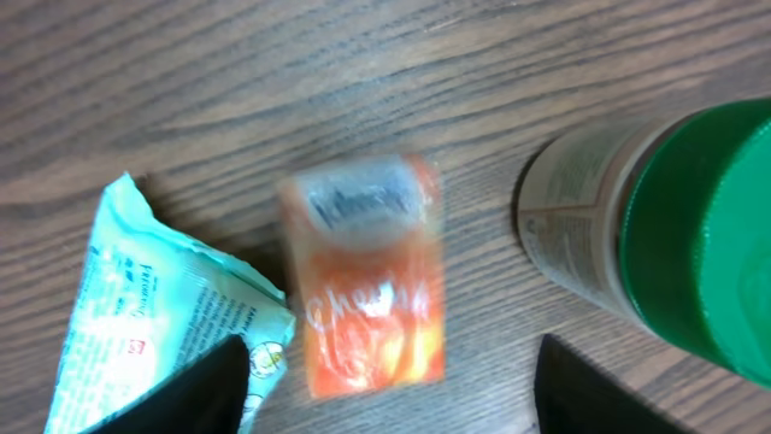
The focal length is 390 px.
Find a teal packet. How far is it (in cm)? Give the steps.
Position in the image: (172, 295)
Edges: (77, 300), (284, 352)
Size in the image = √((284 − 77)² + (352 − 300)²) = 213 px
Real size ≈ 6.5 cm
Depth = focal length × real size / size in the image = 390 × 6.5 / 213 = 11.9 cm
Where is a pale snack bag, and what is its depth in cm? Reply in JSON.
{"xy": [359, 204], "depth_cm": 12.3}
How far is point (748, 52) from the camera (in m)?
0.16
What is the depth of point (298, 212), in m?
0.12
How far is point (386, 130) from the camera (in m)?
0.15
